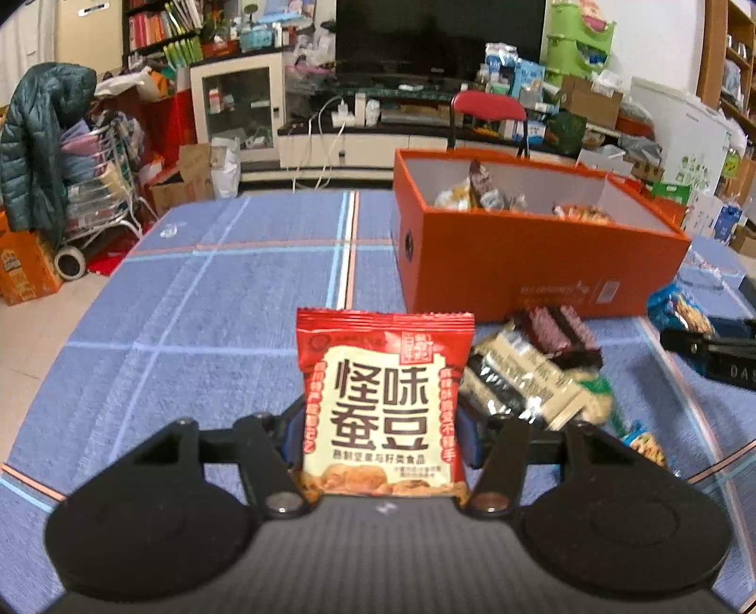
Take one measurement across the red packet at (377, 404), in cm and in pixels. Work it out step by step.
Physical span ≈ 5.8 cm
Edges: (306, 403), (456, 407)
Span in pixels = √((456 - 306)² + (407 - 403)²) = 150 px
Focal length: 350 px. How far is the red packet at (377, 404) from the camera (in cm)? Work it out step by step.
Distance = focal length · physical span / span in pixels = 350 · 5.8 / 150 = 13.5 cm
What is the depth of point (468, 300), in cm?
27.6
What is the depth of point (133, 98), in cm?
96.4
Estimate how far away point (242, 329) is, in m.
0.282
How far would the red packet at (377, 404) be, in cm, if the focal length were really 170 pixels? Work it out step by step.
Distance = focal length · physical span / span in pixels = 170 · 5.8 / 150 = 6.6 cm
